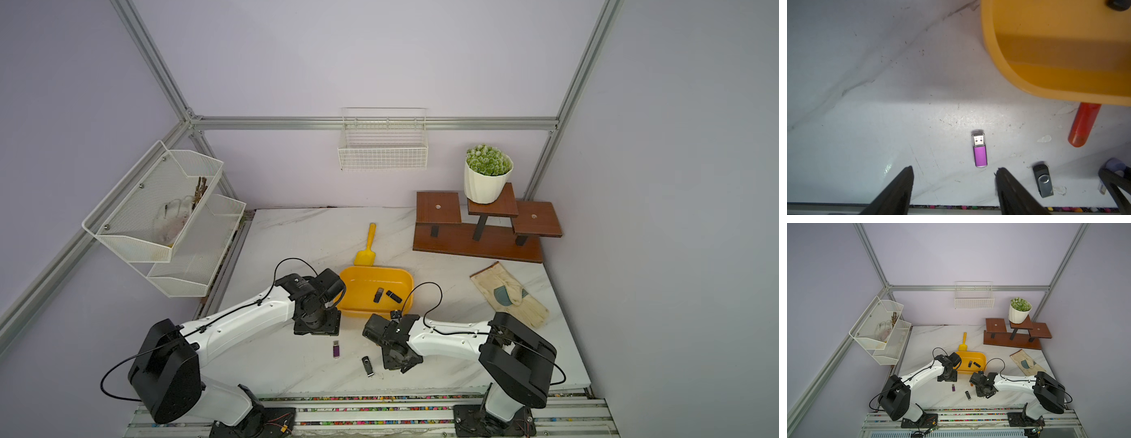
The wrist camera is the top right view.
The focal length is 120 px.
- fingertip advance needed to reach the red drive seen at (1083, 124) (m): 0.06
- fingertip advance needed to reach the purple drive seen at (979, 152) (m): 0.06
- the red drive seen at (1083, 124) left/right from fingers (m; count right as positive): +0.15
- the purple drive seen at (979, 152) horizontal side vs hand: right
